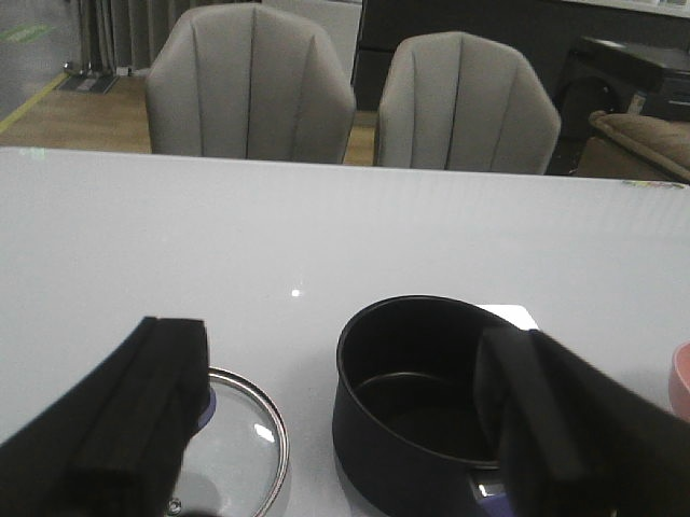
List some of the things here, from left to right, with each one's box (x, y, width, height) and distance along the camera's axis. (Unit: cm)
1. gray upholstered chair: [147, 3, 208, 160]; 130.3 cm
2. glass pot lid: [166, 368, 123, 149]; 39.7 cm
3. black pot: [332, 296, 181, 221]; 43.6 cm
4. gray upholstered chair: [375, 32, 185, 141]; 138.0 cm
5. brown cushion: [590, 111, 100, 70]; 158.9 cm

